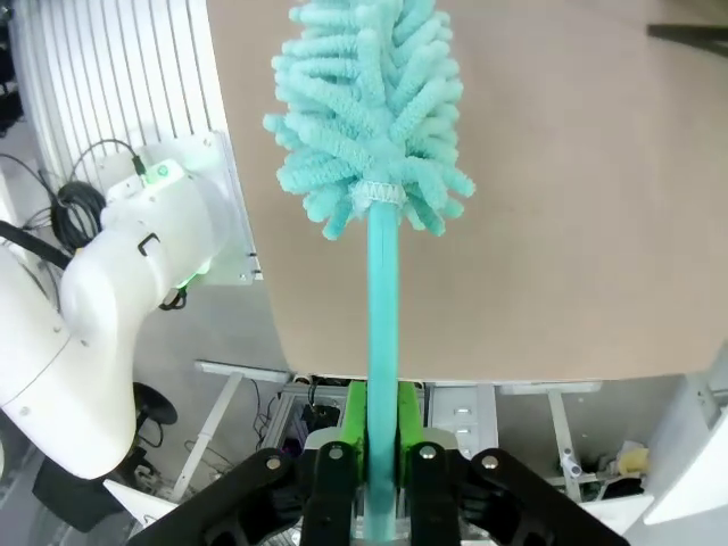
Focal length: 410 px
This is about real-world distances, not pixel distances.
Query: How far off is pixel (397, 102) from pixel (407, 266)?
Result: 30.2cm
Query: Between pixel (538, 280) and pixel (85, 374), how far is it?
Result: 45.1cm
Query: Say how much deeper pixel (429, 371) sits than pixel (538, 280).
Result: 10.4cm
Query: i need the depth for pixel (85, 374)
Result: 33.0cm
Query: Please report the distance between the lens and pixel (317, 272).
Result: 45.2cm
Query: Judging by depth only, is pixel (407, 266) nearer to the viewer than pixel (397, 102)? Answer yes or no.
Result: no
